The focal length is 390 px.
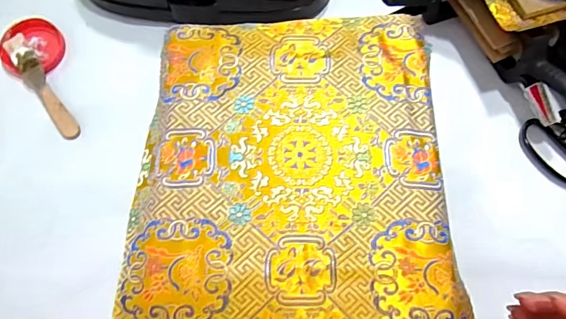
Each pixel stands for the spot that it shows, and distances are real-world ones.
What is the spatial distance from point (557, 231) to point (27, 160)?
0.579 m

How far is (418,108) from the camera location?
0.880 feet

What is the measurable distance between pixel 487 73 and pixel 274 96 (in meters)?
0.290

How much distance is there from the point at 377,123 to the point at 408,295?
11.3 centimetres

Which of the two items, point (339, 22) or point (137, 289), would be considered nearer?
point (137, 289)

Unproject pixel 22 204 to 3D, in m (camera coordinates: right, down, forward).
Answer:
(-0.287, 0.051, 0.431)

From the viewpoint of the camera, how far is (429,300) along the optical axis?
8.75 inches

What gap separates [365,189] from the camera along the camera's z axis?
246mm

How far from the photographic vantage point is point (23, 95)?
46.1 cm

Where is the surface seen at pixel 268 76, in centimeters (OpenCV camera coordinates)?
(-1.0, -5.8, 27.9)

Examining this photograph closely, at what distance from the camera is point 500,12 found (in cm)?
39.3

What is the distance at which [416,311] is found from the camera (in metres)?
0.221

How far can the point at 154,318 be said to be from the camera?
0.746 ft

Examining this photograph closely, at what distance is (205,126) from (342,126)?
9.3cm

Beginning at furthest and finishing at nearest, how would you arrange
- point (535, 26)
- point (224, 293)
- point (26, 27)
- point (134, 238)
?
point (26, 27) → point (535, 26) → point (134, 238) → point (224, 293)

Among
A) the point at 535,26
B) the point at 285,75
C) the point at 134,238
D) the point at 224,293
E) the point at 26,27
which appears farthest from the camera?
the point at 26,27

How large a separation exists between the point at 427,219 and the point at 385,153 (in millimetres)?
50

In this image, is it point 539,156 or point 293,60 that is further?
point 539,156

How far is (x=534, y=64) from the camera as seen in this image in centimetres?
38.5

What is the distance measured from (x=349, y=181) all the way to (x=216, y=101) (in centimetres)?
10.7

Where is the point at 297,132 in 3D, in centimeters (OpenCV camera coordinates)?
(1.0, -1.7, 26.3)

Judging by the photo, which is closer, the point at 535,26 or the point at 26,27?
the point at 535,26

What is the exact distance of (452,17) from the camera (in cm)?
45.8
